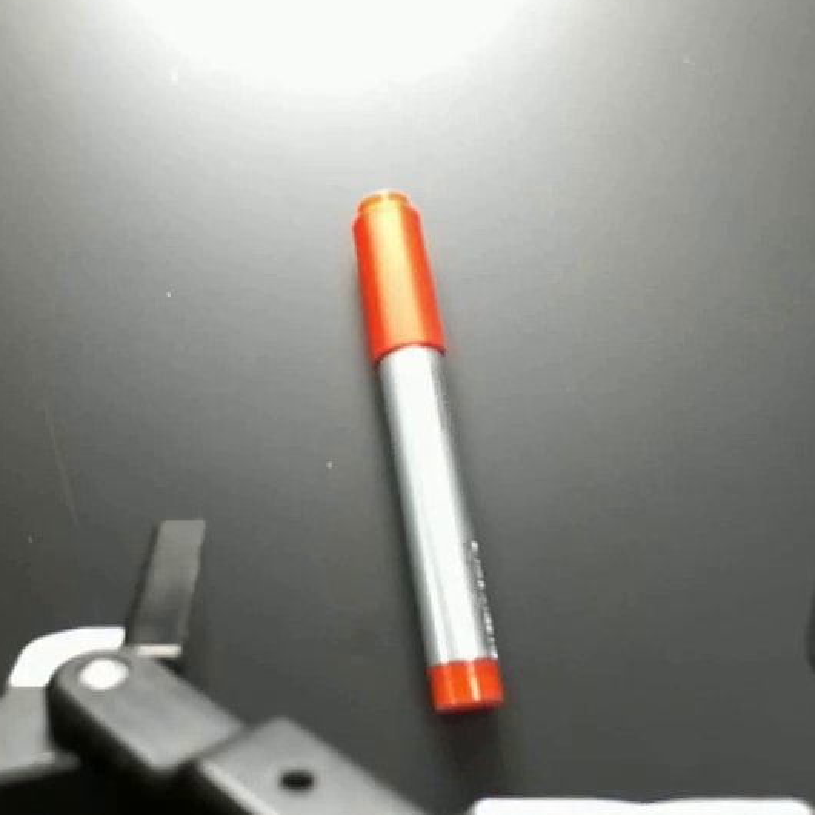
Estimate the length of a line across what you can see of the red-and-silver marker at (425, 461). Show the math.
Physical span ≈ 13.9 cm
Edges: (380, 192), (468, 711)
Apparent span = √((468 − 380)² + (711 − 192)²) = 526 px
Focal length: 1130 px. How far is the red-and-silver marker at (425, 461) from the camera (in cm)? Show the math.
Distance from the camera = focal length × physical span / apparent span = 1130 × 13.9 / 526 = 29.9 cm
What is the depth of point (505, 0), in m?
0.34
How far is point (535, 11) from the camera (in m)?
0.34
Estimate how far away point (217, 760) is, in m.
0.09
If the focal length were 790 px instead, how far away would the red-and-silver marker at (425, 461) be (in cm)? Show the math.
Distance from the camera = focal length × physical span / apparent span = 790 × 13.9 / 526 = 20.9 cm
